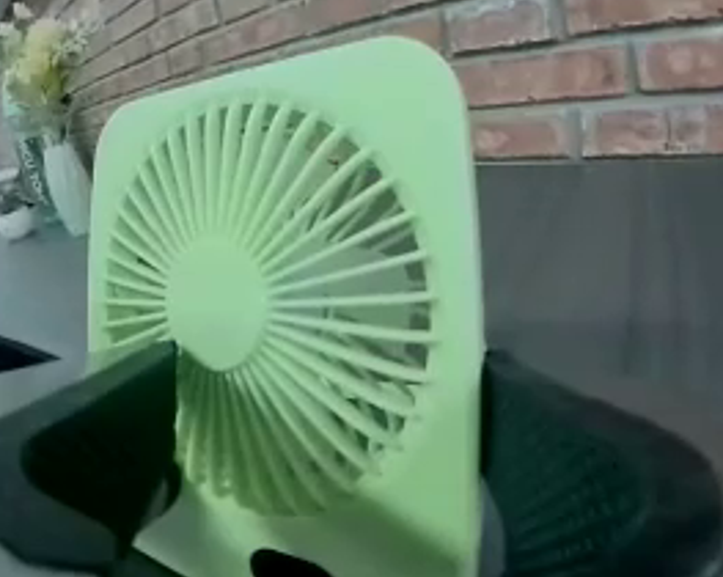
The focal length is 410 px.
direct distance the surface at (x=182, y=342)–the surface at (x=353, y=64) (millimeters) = 81
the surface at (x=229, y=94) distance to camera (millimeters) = 89
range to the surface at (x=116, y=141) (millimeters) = 104
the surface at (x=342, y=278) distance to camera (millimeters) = 90
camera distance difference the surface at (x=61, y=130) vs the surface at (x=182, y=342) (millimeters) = 344
